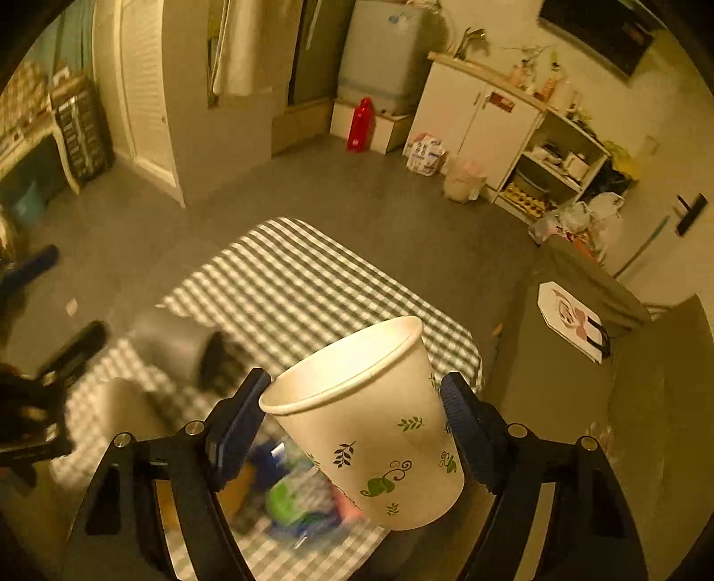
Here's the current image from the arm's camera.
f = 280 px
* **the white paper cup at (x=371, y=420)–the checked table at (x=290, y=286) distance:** 0.301 meters
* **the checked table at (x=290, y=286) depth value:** 0.360 meters
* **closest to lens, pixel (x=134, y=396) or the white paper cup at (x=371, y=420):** the white paper cup at (x=371, y=420)
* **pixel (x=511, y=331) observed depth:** 0.731 meters
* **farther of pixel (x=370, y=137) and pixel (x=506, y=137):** pixel (x=370, y=137)
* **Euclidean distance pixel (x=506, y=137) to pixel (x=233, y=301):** 1.689 meters
